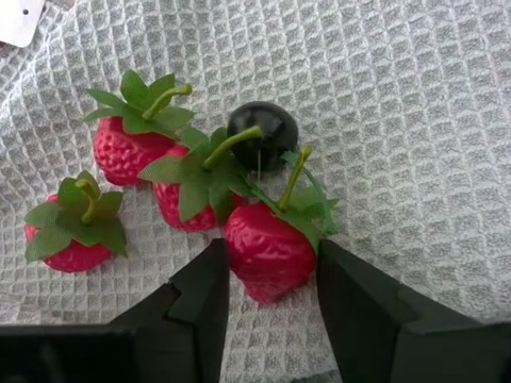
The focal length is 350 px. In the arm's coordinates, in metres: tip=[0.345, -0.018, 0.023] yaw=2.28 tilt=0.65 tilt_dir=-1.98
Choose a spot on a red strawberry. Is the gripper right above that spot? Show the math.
Red strawberry: pixel (272, 254)
Going straight down, the gripper lands at: (272, 254)
Offset right in the picture ≈ 0.004 m
Offset up in the picture ≈ 0.000 m
Picture right, in the arm's axes = (cos(yaw), sin(yaw)) = (cos(2.28), sin(2.28)) = (-0.651, 0.759)
Picture up, in the arm's axes = (-sin(yaw), cos(yaw)) = (-0.759, -0.651)
Move = offset right × picture right + offset up × picture up = 0.004 × (-0.651, 0.759) + 0.000 × (-0.759, -0.651) = (-0.003, 0.003) m
New position = tip + move = (0.345, -0.018) + (-0.003, 0.003) = (0.342, -0.015) m
Length of the move = √((-0.003)² + 0.003²) = 0.004 m
Lined up (within 0.02 m)? 0.004 < 0.02, so yes
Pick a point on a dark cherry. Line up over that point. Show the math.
Dark cherry: pixel (262, 113)
Going straight down, the gripper lands at: (272, 254)
Offset right in the picture ≈ -0.001 m
Offset up in the picture ≈ 0.046 m
Picture right, in the arm's axes = (cos(yaw), sin(yaw)) = (cos(2.28), sin(2.28)) = (-0.651, 0.759)
Picture up, in the arm's axes = (-sin(yaw), cos(yaw)) = (-0.759, -0.651)
Move = offset right × picture right + offset up × picture up = -0.001 × (-0.651, 0.759) + 0.046 × (-0.759, -0.651) = (-0.034, -0.031) m
New position = tip + move = (0.345, -0.018) + (-0.034, -0.031) = (0.311, -0.049) m
Length of the move = √((-0.034)² + (-0.031)²) = 0.046 m
Lined up before the move (within 0.02 m)? 0.046 ≥ 0.02, so no
